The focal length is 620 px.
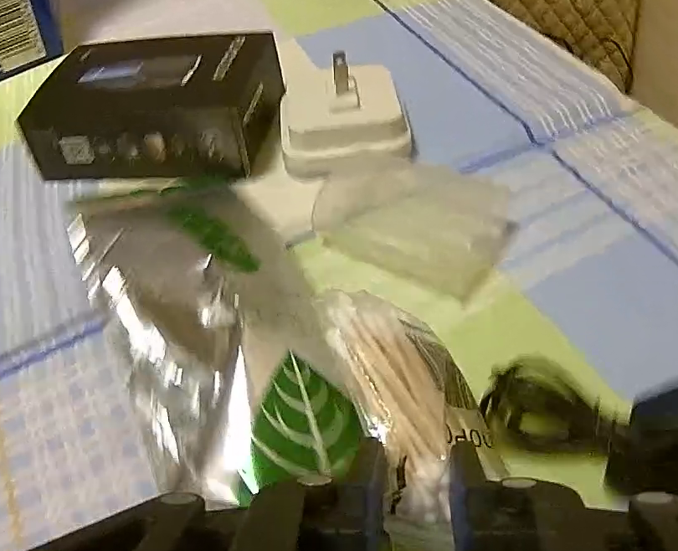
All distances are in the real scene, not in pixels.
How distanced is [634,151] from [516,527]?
0.28 metres

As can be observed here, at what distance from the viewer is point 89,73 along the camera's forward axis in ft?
1.01

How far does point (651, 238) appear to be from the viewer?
10.52 inches

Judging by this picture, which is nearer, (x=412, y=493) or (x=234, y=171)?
(x=412, y=493)

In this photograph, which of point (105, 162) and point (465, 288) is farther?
point (105, 162)

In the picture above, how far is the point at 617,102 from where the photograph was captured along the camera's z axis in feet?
1.11

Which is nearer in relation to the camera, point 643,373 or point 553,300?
point 643,373

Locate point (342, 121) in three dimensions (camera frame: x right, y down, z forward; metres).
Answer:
(0.001, -0.072, 0.289)

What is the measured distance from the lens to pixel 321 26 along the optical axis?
0.41 metres

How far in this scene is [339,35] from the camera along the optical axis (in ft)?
1.31

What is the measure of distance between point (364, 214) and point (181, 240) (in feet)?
0.30

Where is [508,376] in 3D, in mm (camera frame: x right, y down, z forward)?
(60, 36, 217)

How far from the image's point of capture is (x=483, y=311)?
0.25 meters

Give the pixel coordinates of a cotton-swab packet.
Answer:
[401,376]

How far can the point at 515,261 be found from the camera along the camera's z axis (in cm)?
26.3

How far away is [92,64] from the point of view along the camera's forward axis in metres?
0.31

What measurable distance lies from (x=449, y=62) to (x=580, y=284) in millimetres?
185

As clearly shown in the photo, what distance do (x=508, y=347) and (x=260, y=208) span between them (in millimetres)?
133
